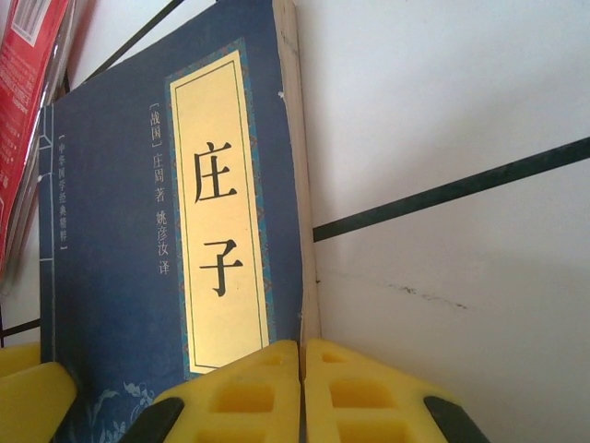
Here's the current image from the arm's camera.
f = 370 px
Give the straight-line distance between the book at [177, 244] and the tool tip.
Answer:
The gap is 5.3 cm.
